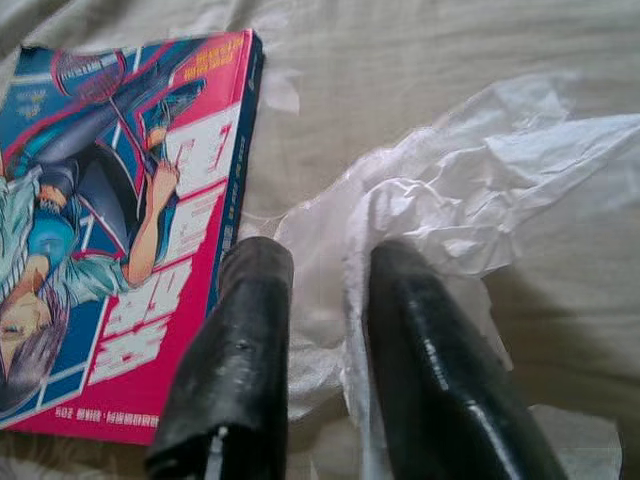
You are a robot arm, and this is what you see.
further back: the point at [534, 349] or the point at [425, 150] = point at [534, 349]
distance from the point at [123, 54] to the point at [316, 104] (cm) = 13
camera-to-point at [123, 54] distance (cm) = 24
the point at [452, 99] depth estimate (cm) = 20
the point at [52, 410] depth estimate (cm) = 16
